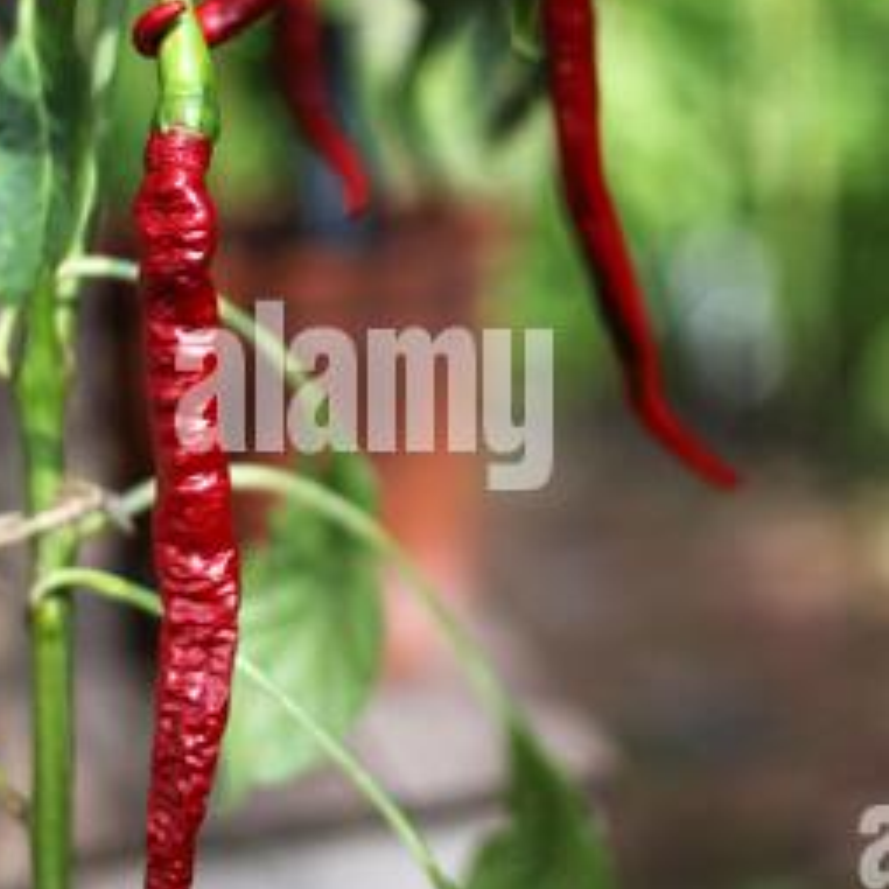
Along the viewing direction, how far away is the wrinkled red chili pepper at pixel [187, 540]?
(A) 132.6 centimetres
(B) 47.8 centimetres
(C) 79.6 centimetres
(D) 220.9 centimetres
B
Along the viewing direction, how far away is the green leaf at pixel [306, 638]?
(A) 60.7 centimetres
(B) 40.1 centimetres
A
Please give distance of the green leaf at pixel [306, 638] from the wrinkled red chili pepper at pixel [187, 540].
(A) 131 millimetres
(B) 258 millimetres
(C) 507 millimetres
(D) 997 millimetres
A
